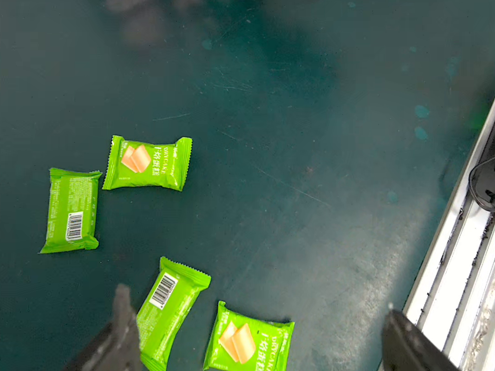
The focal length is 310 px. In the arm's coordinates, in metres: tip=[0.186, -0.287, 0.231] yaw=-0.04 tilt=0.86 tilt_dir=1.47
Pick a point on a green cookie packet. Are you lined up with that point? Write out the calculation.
Green cookie packet: at (74, 187)
Where the gripper would land if it went straight down: (248, 300)
Offset right in the picture ~ -0.176 m
Offset up in the picture ~ 0.099 m
Picture right, in the arm's axes = (cos(yaw), sin(yaw)) = (cos(-0.04), sin(-0.04)) = (0.999, -0.040)
Picture up, in the arm's axes = (-sin(yaw), cos(yaw)) = (0.040, 0.999)
Move = offset right * picture right + offset up * picture up = -0.176 * (0.999, -0.040) + 0.099 * (0.040, 0.999) = (-0.172, 0.106) m
Goal = tip + move = (0.186, -0.287) + (-0.172, 0.106) = (0.014, -0.181) m
Distance to move = sqrt((-0.172)**2 + 0.106**2) = 0.202 m
Lined up (within 0.02 m)? 0.202 >= 0.02, so no
